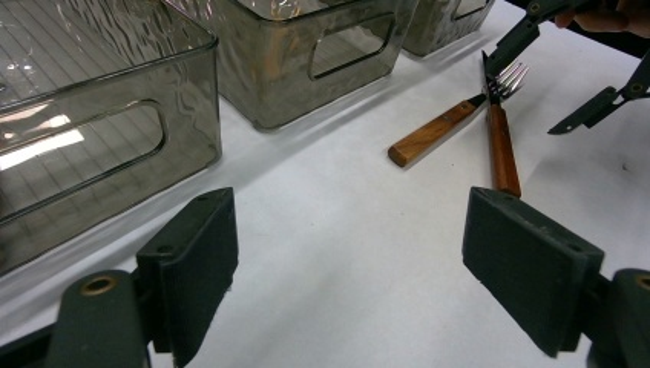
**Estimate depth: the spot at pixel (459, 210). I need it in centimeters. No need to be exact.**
Looks like 21 cm.

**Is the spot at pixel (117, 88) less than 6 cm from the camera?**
No.

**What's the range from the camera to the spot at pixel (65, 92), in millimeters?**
Estimated at 111 mm.

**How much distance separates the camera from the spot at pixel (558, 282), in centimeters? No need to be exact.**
It's roughly 7 cm from the lens.

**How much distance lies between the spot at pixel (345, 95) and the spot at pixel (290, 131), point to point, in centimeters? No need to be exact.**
About 6 cm, straight-line.

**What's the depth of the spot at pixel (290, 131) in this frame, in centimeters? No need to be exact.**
It's about 23 cm away.

